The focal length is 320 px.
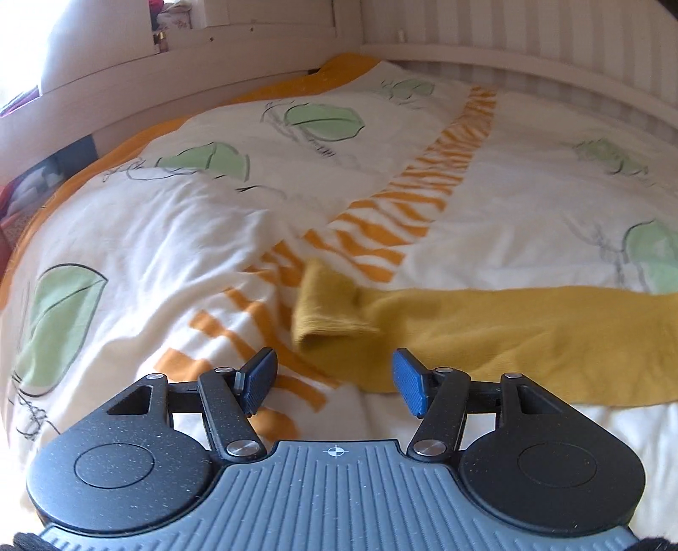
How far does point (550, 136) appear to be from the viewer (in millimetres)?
619

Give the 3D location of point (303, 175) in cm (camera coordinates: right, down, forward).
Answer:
(-3.8, -12.6, 35.4)

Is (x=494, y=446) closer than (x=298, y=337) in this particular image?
Yes

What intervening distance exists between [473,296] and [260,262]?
16.4cm

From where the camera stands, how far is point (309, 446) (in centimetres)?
6.2

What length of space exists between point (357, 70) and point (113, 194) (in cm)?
82.3

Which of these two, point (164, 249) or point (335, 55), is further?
point (335, 55)

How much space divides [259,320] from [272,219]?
112 millimetres

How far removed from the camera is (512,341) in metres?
0.189

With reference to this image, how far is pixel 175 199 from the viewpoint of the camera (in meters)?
0.226

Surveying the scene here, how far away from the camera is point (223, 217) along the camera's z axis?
0.219 m

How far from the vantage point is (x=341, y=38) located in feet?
2.749

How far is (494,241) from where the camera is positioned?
0.945ft

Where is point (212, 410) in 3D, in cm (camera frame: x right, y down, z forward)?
(-3.2, 3.3, 7.3)

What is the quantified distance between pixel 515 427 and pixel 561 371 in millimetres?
152

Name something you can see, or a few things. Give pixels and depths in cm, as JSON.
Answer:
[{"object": "cuff", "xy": [326, 310], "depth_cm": 19.0}, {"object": "white cover", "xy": [170, 237], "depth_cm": 20.0}]

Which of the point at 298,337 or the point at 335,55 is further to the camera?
the point at 335,55

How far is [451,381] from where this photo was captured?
3.60 inches
